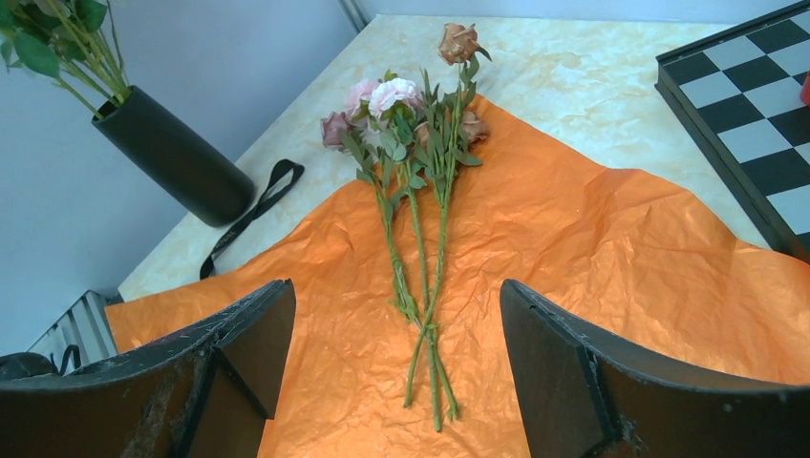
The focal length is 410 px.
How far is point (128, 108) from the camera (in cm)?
49.4
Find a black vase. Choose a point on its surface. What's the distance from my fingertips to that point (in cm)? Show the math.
Where the fingertips would meet: at (394, 288), depth ≈ 14.9 cm
Black vase: at (153, 137), depth ≈ 52.3 cm
Forward = object depth - fingertip depth = 52.3 - 14.9 = 37.4 cm
Right of the fingertips ≈ -31.8 cm
Down from the fingertips ≈ -14.1 cm
Total distance = √(forward² + right² + down²) = √(37.4² + (-31.8)² + (-14.1)²) = 51.1 cm
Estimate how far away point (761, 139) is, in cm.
32.7
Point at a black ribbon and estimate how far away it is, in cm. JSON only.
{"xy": [285, 166], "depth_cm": 63.5}
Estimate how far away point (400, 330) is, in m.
0.408
